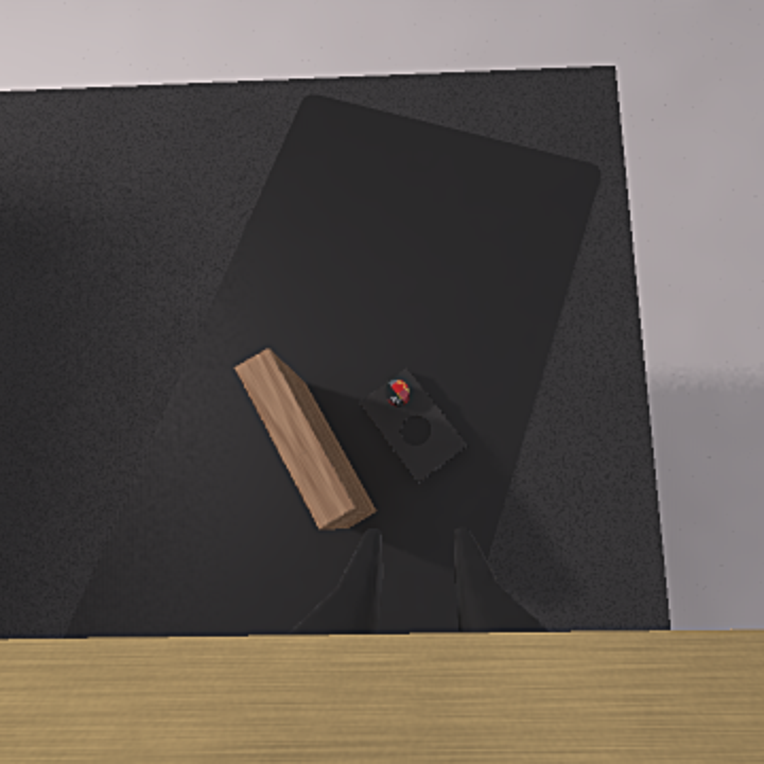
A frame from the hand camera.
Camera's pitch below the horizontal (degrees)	74
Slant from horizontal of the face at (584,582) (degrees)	0
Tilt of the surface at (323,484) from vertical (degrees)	90
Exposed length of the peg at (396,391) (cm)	1.3
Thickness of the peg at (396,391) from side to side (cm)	1.9
